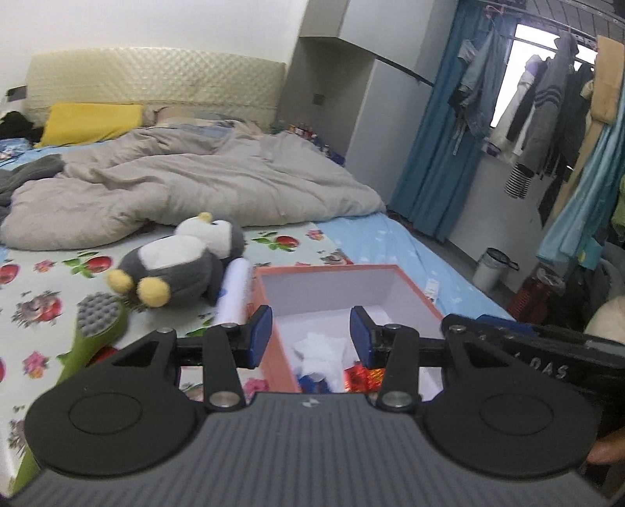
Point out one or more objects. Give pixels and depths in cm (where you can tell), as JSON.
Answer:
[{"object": "green brush", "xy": [99, 323], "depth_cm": 37.0}, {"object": "white spray can", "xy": [234, 298], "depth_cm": 50.7}, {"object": "white cloth", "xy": [320, 353]}, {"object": "plush penguin", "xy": [180, 263], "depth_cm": 46.7}, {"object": "orange box", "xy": [413, 286], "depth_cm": 56.1}]

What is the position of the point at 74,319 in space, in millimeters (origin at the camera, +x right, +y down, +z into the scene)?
(-436, 140, 391)

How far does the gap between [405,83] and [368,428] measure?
94.19 inches

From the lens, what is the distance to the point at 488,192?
207.2 centimetres

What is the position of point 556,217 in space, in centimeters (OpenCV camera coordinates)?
(107.0, -11.7, 93.4)

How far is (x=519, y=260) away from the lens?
188.4 centimetres

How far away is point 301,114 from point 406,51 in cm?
98.3

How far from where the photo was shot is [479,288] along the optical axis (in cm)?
199.1

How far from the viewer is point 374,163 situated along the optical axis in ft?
7.51

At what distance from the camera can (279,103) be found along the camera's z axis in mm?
2006

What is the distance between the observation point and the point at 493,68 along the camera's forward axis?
42.82 inches

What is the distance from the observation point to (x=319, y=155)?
1.36 metres

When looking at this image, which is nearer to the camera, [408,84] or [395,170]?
[408,84]

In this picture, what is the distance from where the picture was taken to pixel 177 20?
1310 millimetres

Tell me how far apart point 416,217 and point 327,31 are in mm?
1700

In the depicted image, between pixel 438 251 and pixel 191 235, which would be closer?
pixel 191 235

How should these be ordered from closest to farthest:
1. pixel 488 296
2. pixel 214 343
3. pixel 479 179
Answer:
pixel 214 343 → pixel 488 296 → pixel 479 179

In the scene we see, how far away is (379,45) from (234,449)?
7.022ft
